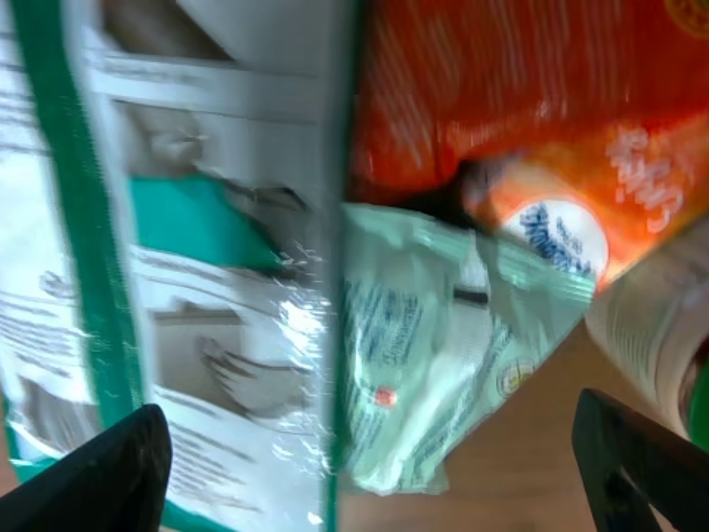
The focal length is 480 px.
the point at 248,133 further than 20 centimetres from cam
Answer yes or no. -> No
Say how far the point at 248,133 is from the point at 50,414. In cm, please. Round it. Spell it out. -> Thirteen centimetres
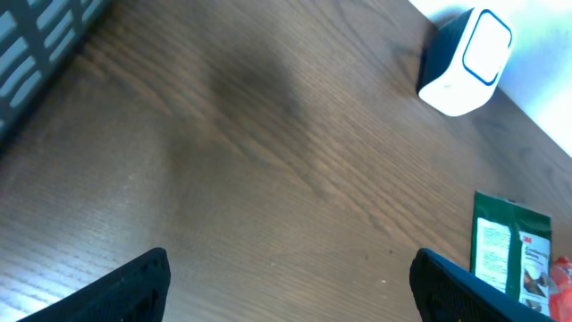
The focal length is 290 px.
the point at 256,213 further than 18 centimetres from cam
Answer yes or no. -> Yes
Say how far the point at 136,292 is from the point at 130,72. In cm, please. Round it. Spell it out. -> Twenty-three centimetres
